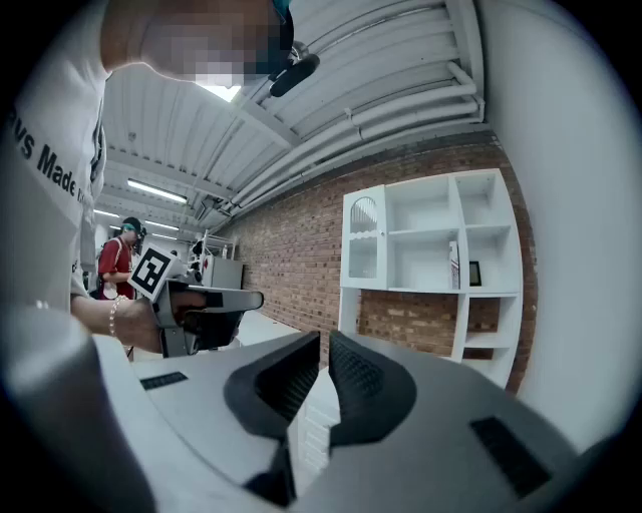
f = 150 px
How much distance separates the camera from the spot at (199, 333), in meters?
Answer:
I'd say 0.187 m.
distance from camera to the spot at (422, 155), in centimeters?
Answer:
About 103.1 cm from the camera.
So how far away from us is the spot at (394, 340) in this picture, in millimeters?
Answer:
984 mm, roughly.
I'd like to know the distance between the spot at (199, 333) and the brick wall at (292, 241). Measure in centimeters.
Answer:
Looks like 169.9 cm.
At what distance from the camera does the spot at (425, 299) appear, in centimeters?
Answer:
I'd estimate 91.4 cm.
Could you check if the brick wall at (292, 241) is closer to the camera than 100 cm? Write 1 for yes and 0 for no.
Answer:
0
